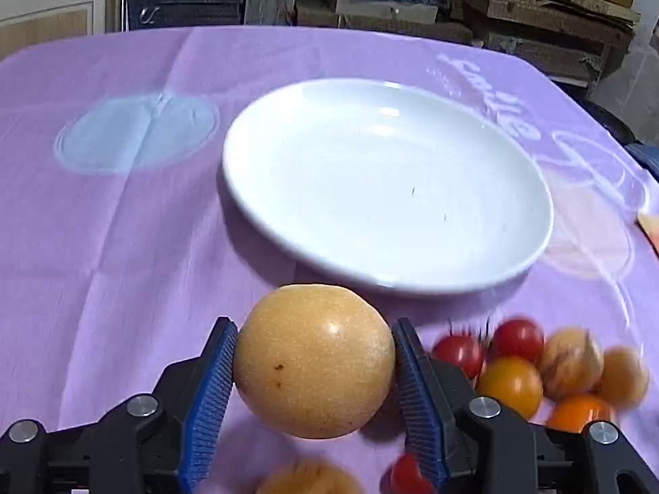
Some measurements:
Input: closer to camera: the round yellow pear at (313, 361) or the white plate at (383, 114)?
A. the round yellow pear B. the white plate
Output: A
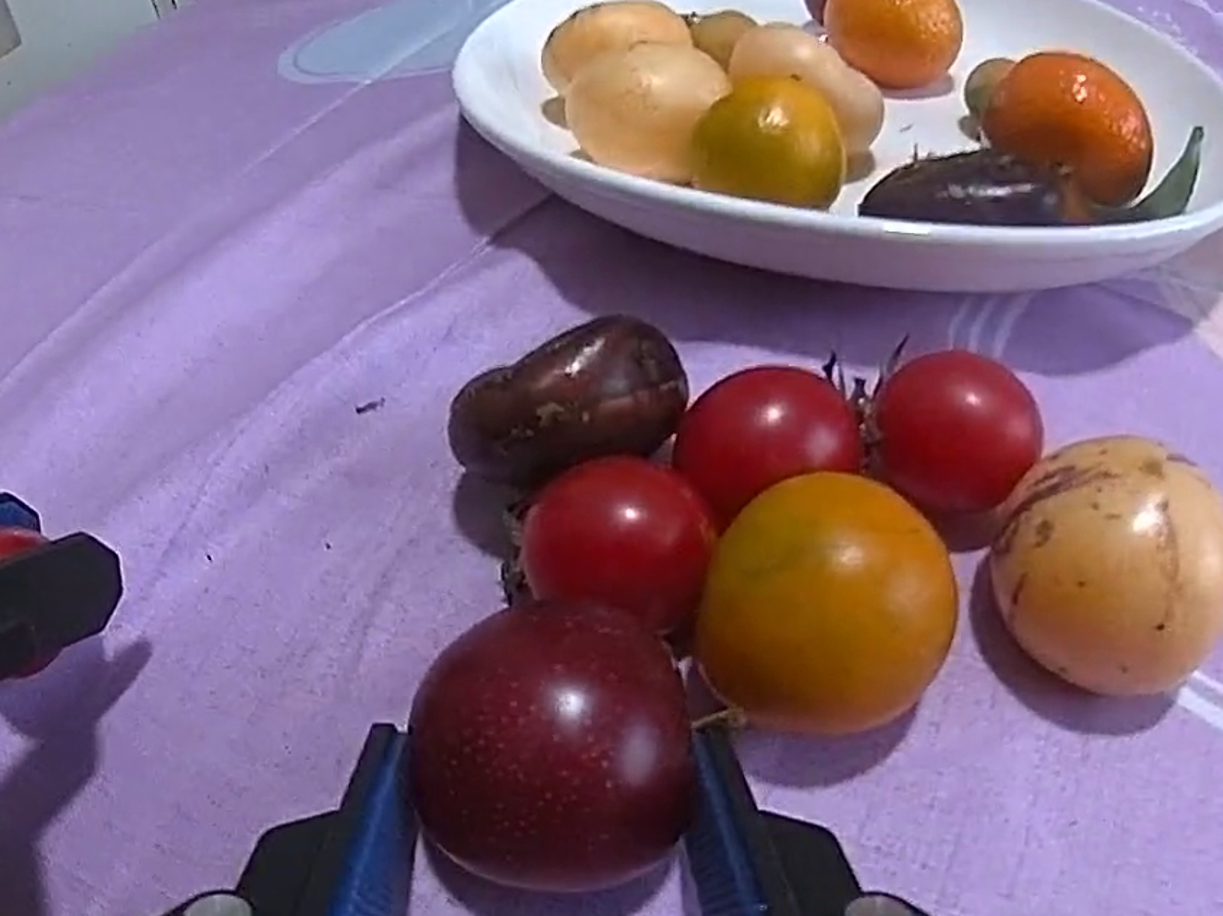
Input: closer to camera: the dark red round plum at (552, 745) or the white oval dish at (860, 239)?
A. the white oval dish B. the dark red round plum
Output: B
